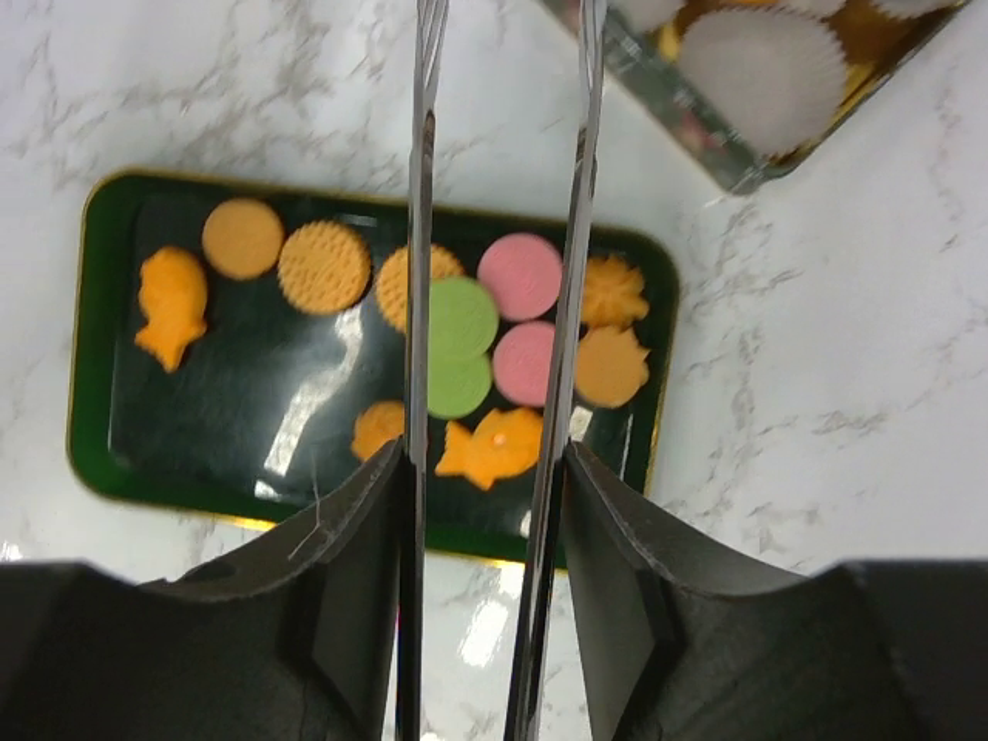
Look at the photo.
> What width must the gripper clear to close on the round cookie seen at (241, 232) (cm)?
4.3 cm
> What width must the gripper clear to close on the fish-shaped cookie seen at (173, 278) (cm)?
3.5 cm
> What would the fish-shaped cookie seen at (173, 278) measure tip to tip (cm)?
6.7 cm
